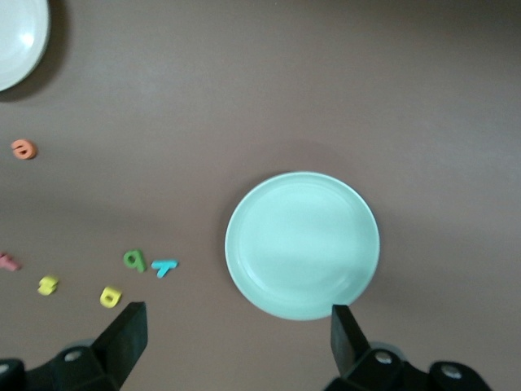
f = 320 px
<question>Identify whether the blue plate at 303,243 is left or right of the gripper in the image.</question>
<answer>right</answer>
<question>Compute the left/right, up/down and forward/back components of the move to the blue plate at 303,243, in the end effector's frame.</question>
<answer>right by 6.8 centimeters, then down by 3.3 centimeters, then forward by 25.7 centimeters</answer>
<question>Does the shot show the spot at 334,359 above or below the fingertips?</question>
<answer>below</answer>
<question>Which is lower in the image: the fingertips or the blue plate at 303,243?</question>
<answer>the fingertips</answer>
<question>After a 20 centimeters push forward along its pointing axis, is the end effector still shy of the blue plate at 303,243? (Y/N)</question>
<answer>Y</answer>
